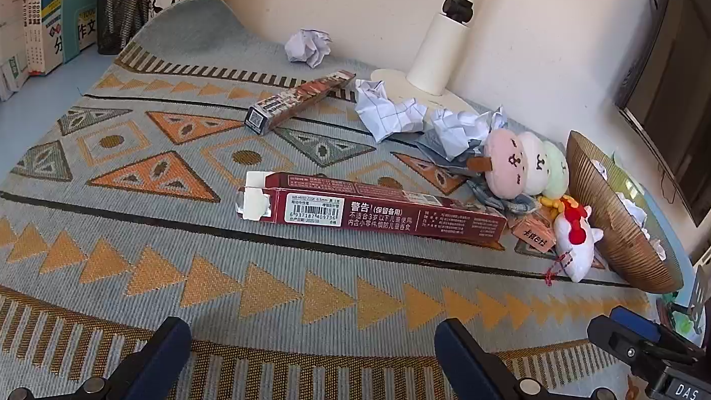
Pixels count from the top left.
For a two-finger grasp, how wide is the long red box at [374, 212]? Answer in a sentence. The long red box at [374, 212] has a width of 2.6 cm.
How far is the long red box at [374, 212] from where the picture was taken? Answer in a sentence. From the viewpoint of this photo, the long red box at [374, 212] is 16.8 cm away.
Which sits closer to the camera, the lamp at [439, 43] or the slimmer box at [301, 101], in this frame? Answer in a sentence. In the comparison between the lamp at [439, 43] and the slimmer box at [301, 101], the closer to the camera is the slimmer box.
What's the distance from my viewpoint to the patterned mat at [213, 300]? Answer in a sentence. The z-distance from the camera to the patterned mat at [213, 300] is 12.8 cm.
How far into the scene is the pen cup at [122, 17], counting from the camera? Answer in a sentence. In this image, the depth of the pen cup at [122, 17] is roughly 25.9 cm.
